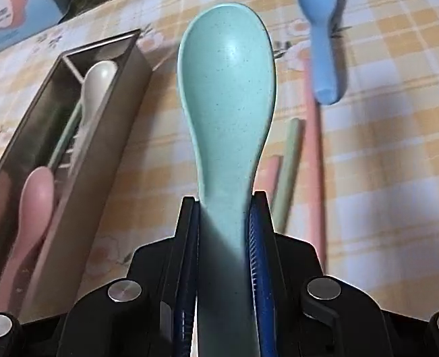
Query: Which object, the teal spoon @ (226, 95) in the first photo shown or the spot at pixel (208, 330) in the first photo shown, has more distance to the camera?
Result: the teal spoon @ (226, 95) in the first photo shown
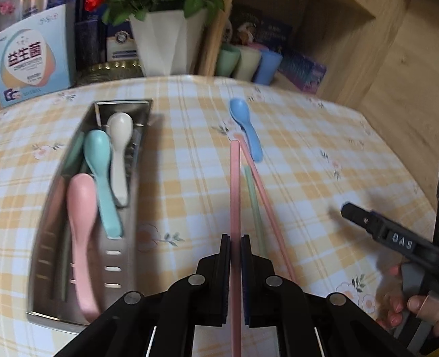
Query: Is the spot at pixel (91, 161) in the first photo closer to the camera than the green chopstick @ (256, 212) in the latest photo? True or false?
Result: false
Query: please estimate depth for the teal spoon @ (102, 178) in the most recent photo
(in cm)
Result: 19.6 cm
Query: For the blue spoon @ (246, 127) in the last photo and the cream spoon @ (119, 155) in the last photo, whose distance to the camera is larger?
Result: the blue spoon
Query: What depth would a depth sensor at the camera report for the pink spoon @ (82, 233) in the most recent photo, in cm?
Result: 15.7 cm
